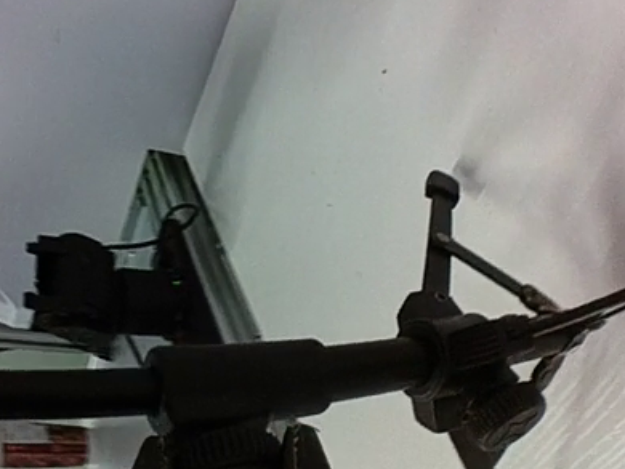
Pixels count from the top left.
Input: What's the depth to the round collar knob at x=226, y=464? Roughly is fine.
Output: 93 mm
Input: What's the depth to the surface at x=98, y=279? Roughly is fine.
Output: 433 mm
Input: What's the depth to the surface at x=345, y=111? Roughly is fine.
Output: 352 mm
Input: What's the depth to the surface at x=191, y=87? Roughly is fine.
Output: 579 mm
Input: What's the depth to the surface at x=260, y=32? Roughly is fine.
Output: 471 mm
